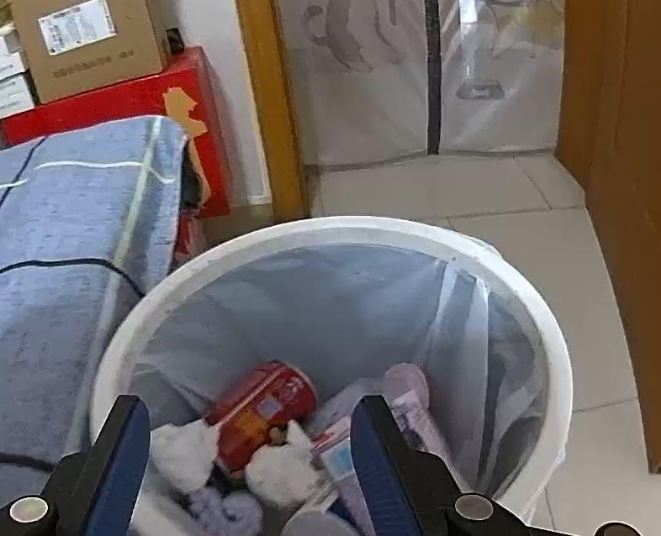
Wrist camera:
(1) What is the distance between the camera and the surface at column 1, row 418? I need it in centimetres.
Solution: ~22.5 centimeters.
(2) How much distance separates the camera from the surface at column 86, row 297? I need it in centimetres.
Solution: ~30.9 centimeters.
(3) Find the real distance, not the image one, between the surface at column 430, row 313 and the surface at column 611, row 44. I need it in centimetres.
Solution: ~98.3 centimeters.
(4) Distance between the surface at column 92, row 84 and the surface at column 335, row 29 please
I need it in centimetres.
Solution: ~65.6 centimeters.
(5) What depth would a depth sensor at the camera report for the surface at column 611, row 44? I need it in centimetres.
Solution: ~94.3 centimeters.
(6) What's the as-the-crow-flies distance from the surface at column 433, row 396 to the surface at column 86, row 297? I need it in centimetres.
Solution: ~24.0 centimeters.
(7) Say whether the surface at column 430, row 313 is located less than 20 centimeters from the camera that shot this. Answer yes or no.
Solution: No.
